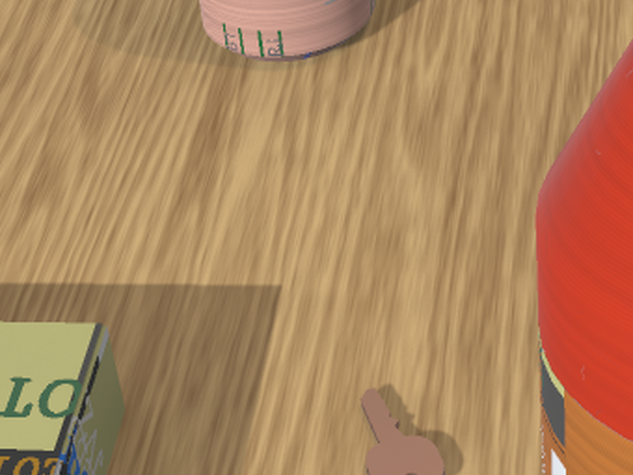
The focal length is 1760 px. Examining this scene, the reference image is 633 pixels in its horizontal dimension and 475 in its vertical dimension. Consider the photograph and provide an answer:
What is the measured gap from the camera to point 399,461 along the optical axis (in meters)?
0.457

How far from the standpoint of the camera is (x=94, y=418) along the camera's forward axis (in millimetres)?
456

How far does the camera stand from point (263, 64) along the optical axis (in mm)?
619

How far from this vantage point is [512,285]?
513mm

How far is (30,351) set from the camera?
461 mm

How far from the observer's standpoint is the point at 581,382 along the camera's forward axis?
279 millimetres

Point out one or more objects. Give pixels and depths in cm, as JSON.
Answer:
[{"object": "key", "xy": [399, 457], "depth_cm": 45.8}]
